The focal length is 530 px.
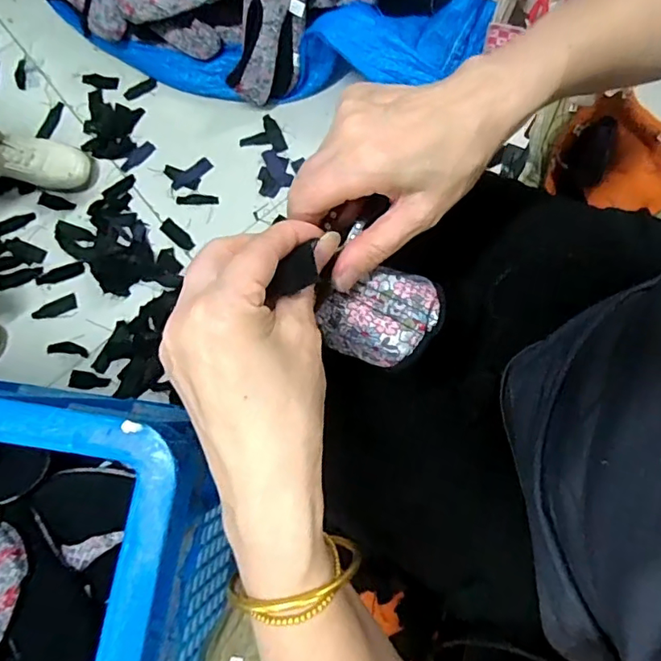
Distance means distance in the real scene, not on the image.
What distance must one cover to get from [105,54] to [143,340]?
22.90 inches

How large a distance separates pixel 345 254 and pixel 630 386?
0.566 ft

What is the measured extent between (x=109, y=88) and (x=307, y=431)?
1040mm

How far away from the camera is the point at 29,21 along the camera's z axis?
3.496 ft

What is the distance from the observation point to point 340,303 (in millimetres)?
293

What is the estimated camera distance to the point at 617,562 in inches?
9.71

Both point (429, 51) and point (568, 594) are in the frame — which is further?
point (429, 51)

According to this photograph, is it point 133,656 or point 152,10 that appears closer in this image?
point 133,656

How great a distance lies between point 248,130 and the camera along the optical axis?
0.96m

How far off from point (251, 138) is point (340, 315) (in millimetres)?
769

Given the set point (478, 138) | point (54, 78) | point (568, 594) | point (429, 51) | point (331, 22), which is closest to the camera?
point (478, 138)

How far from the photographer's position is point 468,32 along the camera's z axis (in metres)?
0.92

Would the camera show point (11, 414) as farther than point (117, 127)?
No

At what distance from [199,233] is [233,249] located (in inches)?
28.49

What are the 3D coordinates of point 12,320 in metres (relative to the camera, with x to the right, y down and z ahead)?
(-0.537, -0.022, 0.951)

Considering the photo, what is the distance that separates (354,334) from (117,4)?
948 millimetres

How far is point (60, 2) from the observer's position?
1040 millimetres

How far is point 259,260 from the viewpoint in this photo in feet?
0.74

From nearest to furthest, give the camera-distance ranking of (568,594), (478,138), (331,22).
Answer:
(478,138)
(568,594)
(331,22)

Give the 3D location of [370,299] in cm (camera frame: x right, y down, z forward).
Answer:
(2.3, -1.8, 29.4)

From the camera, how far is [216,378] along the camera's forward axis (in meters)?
0.21

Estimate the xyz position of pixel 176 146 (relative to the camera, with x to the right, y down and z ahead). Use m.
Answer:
(-0.284, -0.344, 0.974)

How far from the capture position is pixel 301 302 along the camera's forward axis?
24.2cm
